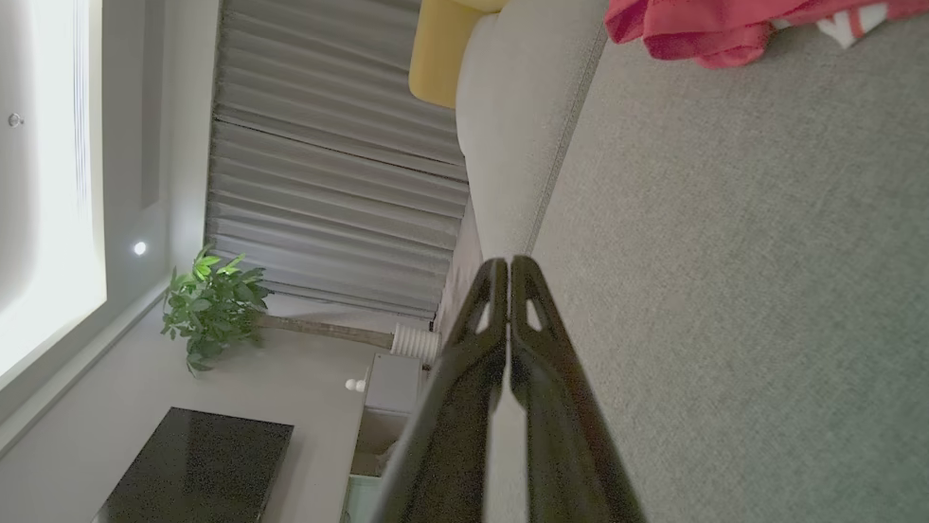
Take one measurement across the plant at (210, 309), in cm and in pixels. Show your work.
Physical size ≈ 71.8 cm
Opposite edges: (172, 337), (263, 272)
Apparent size = √((263 − 172)² + (337 − 272)²) = 112 px
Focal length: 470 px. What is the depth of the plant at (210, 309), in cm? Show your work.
Distance = focal length × physical size ÷ apparent size = 470 × 71.8 ÷ 112 = 301.3 cm
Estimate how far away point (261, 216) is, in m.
3.80
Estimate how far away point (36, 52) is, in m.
2.11
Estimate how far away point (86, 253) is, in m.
2.76
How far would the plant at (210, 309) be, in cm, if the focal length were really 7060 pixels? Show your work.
Distance = focal length × physical size ÷ apparent size = 7060 × 71.8 ÷ 112 = 4526.0 cm
